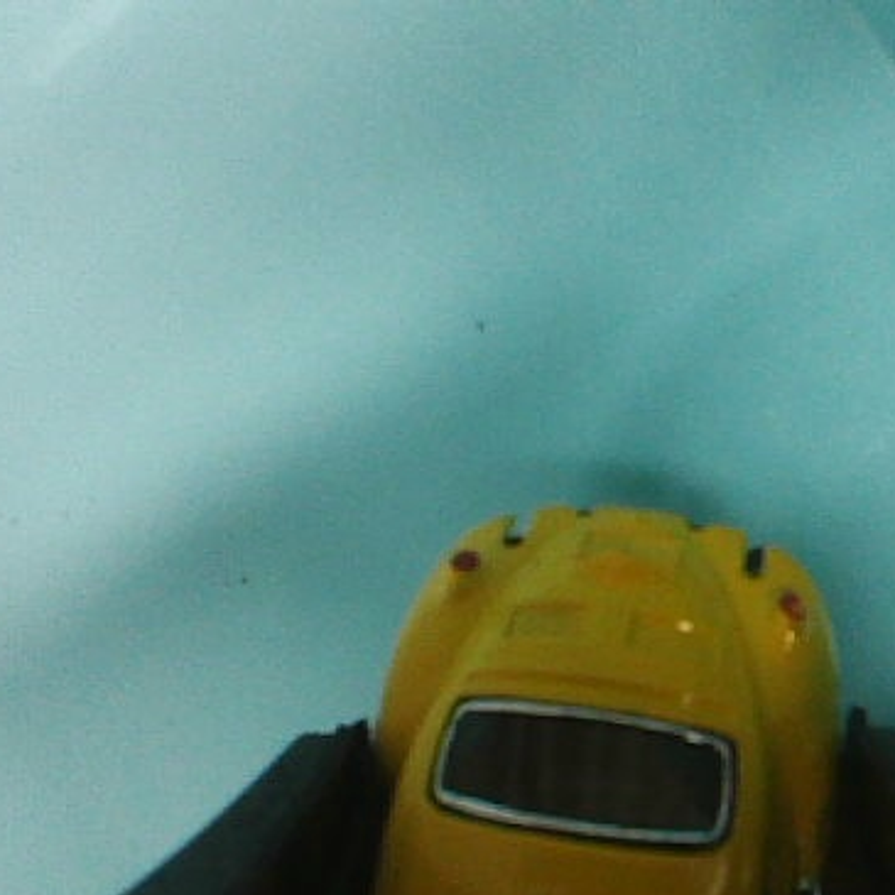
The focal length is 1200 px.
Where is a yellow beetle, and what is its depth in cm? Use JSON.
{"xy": [609, 722], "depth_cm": 10.3}
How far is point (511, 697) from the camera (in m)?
0.104
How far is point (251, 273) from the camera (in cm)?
16.4
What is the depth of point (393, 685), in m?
0.118
